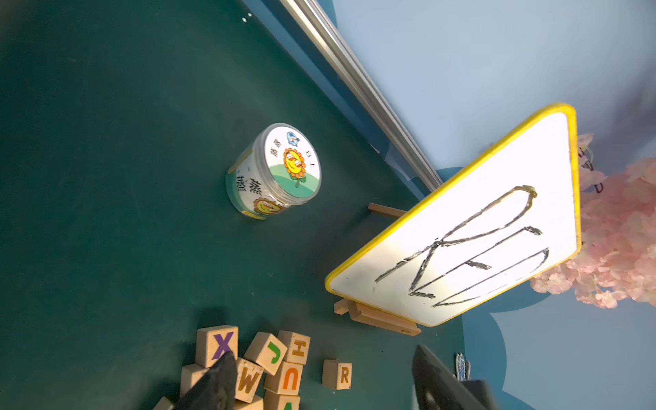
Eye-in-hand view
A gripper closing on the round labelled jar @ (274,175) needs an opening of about 112 mm.
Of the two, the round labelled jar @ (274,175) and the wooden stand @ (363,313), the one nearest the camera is the round labelled jar.
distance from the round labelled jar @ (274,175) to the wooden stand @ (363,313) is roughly 216 mm
